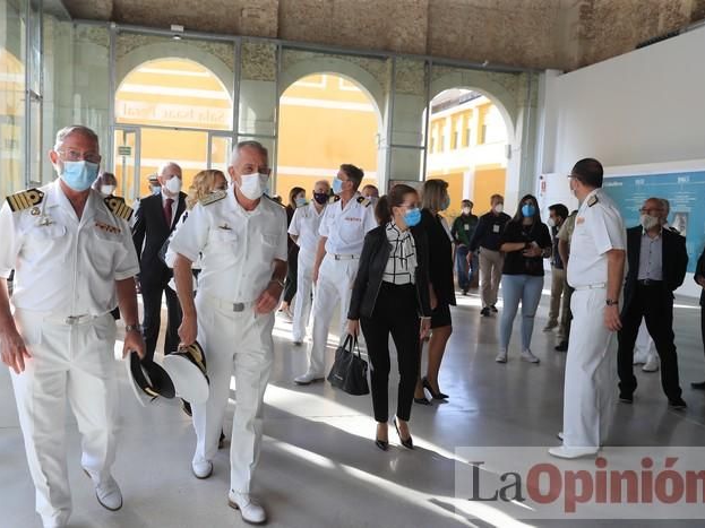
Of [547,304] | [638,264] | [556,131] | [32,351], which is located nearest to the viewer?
[32,351]

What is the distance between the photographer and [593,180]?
390 centimetres

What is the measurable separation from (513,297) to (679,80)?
722 centimetres

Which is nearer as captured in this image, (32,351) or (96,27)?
(32,351)

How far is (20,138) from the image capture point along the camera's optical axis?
9.17m

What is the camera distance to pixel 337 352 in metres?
3.78

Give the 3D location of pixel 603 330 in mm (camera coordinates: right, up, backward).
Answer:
(1516, -403, -3829)

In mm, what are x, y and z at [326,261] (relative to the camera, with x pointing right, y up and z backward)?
(-220, 19, -5282)

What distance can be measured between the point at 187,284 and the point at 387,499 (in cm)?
147

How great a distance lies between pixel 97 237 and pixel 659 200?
463 centimetres

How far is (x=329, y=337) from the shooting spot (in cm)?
721

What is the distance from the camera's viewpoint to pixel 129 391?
4.82 meters

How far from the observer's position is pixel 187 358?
8.99 feet

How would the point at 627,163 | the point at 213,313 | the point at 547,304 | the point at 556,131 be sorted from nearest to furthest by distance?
the point at 213,313 → the point at 547,304 → the point at 627,163 → the point at 556,131

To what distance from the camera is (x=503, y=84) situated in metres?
14.6

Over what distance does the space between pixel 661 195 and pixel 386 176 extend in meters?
5.48

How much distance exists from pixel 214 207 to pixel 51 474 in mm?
1334

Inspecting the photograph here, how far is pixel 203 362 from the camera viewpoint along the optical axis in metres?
2.85

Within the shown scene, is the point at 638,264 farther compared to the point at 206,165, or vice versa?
the point at 206,165

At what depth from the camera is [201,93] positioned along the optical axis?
23.0 m

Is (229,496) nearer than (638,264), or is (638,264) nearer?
(229,496)

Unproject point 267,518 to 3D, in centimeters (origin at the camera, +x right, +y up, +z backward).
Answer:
(-39, -118, -289)

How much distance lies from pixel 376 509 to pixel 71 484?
154 cm
